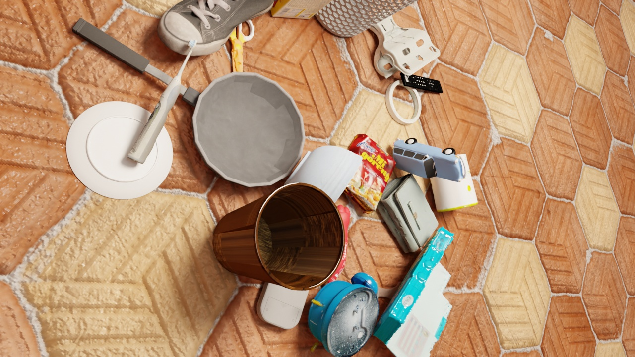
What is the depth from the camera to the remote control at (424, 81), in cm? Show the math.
Edge pixels: (400, 79), (441, 87)
Actual size across the line of sight ≈ 8.9 cm
Size in pixels = √((441 - 400)² + (87 - 79)²) = 42 px
Focal length ≈ 460 px
Distance from the camera = focal length · actual size / size in pixels = 460 · 8.9 / 42 = 97.5 cm
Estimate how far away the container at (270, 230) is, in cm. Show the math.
Edge pixels: (212, 236), (344, 236)
Actual size across the line of sight ≈ 18.1 cm
Size in pixels = 344 - 212 = 132 px
Distance from the camera = focal length · actual size / size in pixels = 460 · 18.1 / 132 = 63.1 cm
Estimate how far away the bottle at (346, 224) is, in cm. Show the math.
Edge pixels: (344, 206), (335, 280)
Actual size across the line of sight ≈ 12.5 cm
Size in pixels = √((344 - 335)² + (280 - 206)²) = 75 px
Distance from the camera = focal length · actual size / size in pixels = 460 · 12.5 / 75 = 76.7 cm
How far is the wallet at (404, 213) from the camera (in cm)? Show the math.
Edge pixels: (389, 182), (425, 243)
Actual size across the line of sight ≈ 13.6 cm
Size in pixels = √((425 - 389)² + (243 - 182)²) = 71 px
Distance from the camera = focal length · actual size / size in pixels = 460 · 13.6 / 71 = 88.1 cm
